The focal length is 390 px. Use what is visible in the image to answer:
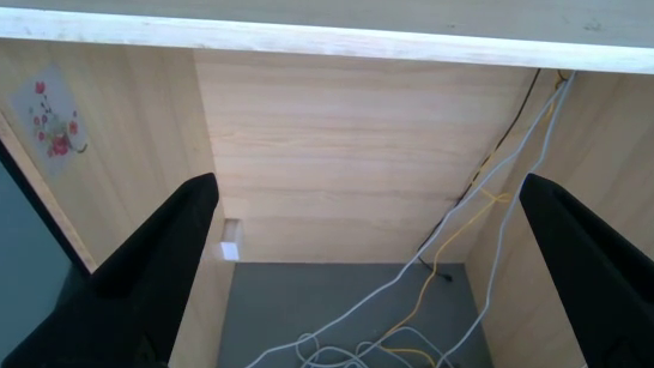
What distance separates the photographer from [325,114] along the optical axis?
2.822 feet

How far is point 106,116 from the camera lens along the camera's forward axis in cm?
44.5

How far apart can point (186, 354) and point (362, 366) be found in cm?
46.3

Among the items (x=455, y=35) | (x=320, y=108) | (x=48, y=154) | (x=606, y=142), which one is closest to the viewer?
(x=455, y=35)

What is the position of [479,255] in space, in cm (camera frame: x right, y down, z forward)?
(44.1, 20.8, 113.1)

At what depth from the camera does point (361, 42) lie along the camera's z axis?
9.20 inches

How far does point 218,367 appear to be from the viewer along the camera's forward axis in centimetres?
101.1

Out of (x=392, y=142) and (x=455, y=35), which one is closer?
(x=455, y=35)

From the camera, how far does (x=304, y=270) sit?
3.943 feet

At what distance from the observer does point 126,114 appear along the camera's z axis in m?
0.497

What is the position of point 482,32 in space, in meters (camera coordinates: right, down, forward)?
(0.092, -0.089, 0.238)

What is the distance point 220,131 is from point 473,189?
0.627m

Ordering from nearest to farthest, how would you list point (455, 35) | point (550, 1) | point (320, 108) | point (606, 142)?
1. point (455, 35)
2. point (550, 1)
3. point (606, 142)
4. point (320, 108)

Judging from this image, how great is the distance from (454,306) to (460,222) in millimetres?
251

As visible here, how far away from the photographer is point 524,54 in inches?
9.37

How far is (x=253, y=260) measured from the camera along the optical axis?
47.33 inches

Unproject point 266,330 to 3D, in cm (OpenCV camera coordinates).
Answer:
(-16.0, 39.5, 107.8)

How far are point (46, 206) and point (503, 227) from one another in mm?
953

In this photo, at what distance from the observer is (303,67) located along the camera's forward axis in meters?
0.787

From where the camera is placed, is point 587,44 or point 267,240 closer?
point 587,44

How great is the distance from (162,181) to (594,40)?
0.562m

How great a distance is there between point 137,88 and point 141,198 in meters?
0.141
